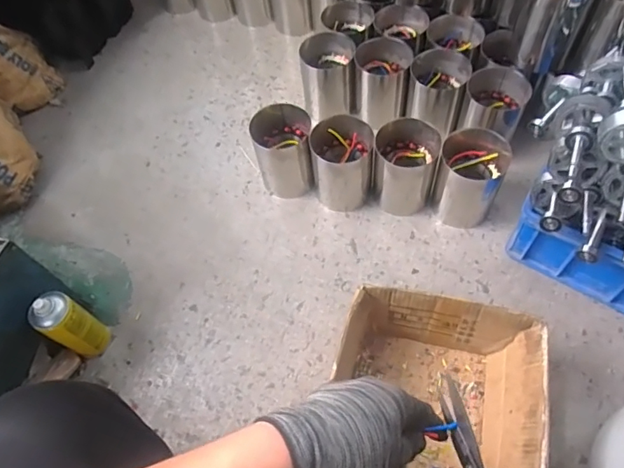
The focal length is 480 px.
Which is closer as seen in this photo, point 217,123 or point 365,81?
point 365,81

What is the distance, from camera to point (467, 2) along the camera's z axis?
3.369 ft

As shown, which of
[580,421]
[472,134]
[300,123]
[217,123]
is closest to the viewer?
[580,421]

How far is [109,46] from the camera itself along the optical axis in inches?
51.20

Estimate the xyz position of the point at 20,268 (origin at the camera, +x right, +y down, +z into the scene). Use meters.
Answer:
(-0.437, 0.052, 0.723)

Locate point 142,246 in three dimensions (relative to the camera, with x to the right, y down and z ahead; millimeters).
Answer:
(-341, 25, 970)

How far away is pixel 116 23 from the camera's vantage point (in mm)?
1299

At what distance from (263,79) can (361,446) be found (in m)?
1.019

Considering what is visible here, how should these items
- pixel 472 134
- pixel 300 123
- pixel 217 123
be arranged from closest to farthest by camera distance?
pixel 472 134, pixel 300 123, pixel 217 123

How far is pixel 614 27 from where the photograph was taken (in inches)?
32.74

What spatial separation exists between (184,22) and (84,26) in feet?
0.880

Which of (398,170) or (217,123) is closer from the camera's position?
(398,170)

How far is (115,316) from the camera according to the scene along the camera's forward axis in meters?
0.900

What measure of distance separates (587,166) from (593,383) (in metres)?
0.359

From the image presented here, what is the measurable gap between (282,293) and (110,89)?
2.374 ft

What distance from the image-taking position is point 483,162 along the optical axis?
2.938 feet

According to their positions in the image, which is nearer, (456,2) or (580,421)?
(580,421)

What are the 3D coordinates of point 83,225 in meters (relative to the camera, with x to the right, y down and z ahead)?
(-0.480, -0.018, 1.012)

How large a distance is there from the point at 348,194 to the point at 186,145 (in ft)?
1.330

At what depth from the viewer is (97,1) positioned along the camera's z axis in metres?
1.190

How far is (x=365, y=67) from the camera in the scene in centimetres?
104.7

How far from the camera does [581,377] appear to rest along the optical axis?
0.777 m

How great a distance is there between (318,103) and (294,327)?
0.524 meters
